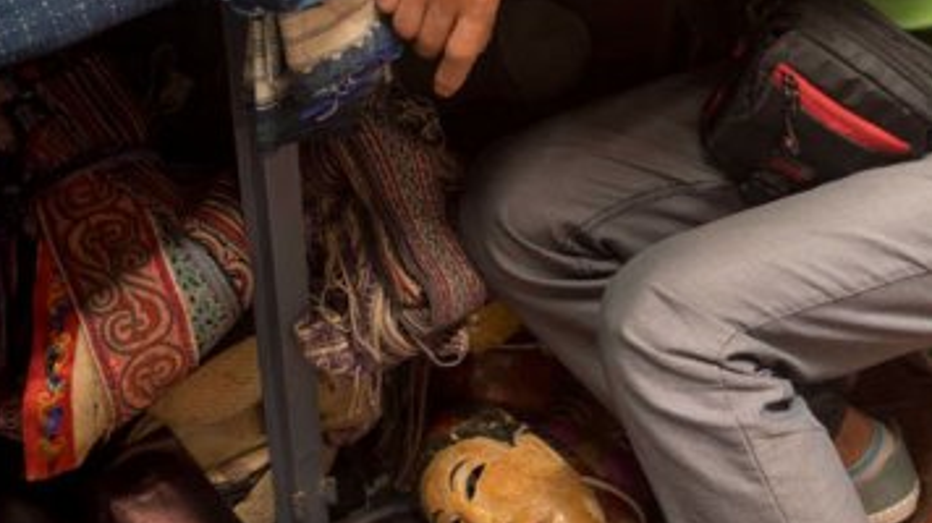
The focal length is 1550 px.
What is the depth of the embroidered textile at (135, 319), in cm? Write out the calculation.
Edges: (79, 171), (79, 466)
Physical span ≈ 28.2 cm
Apparent span = 466 − 171 = 295 px
Depth = focal length × physical span / apparent span = 1550 × 28.2 / 295 = 148.2 cm
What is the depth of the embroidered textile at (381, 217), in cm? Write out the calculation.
Edges: (388, 91), (388, 373)
Physical span ≈ 29.3 cm
Apparent span = 373 − 91 = 282 px
Depth = focal length × physical span / apparent span = 1550 × 29.3 / 282 = 161.0 cm
